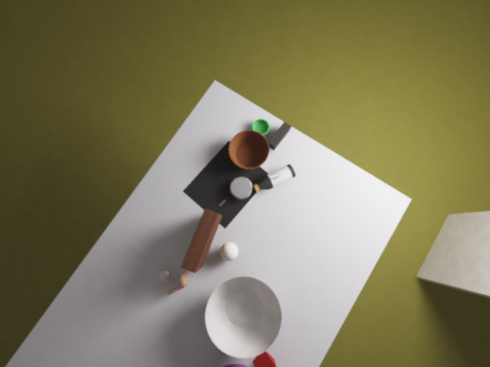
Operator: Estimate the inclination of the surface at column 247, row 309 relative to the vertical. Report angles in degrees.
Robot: 90 deg.
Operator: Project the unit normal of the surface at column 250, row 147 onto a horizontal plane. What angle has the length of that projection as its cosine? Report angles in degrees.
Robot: 90 deg.
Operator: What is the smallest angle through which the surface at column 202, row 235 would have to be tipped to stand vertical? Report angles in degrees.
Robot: 90 deg.
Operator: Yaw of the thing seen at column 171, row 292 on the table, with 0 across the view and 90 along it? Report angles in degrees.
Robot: 26 deg.
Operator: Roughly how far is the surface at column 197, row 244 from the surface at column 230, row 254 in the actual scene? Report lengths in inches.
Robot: 5.3 inches.
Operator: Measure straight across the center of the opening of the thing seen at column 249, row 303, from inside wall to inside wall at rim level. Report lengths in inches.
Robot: 9.8 inches.
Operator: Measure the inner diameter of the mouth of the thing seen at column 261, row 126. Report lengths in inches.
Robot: 2.4 inches.
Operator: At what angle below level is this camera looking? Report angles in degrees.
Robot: 80 deg.
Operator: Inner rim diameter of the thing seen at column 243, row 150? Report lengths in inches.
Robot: 5.8 inches.
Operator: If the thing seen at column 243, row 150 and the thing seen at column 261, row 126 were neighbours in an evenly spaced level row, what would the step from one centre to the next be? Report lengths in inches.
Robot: 4.5 inches.
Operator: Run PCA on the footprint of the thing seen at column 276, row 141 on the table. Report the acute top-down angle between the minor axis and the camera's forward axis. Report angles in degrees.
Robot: 52 deg.
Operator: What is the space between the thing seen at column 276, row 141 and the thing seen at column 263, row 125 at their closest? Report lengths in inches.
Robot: 1.1 inches.
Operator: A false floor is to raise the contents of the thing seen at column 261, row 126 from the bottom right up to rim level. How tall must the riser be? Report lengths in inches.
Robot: 0.9 inches.
